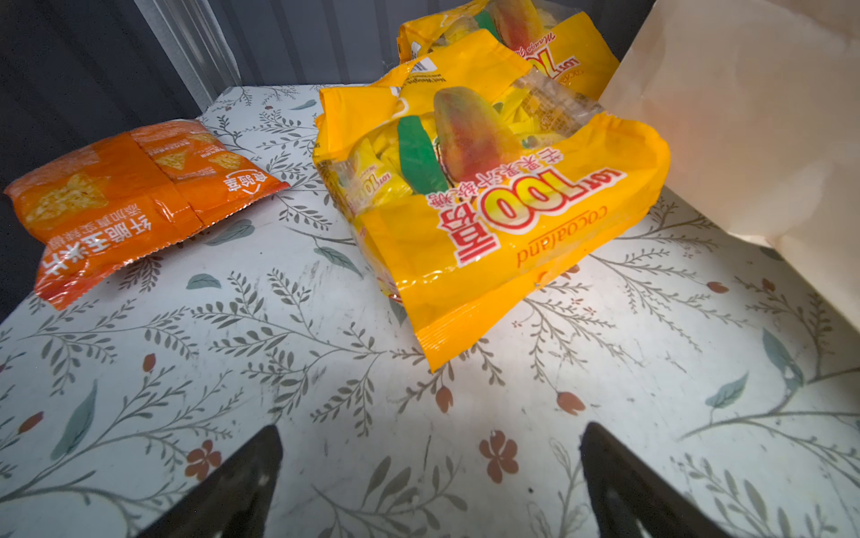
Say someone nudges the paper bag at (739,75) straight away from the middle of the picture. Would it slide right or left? right
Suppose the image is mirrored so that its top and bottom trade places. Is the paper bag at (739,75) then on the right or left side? right
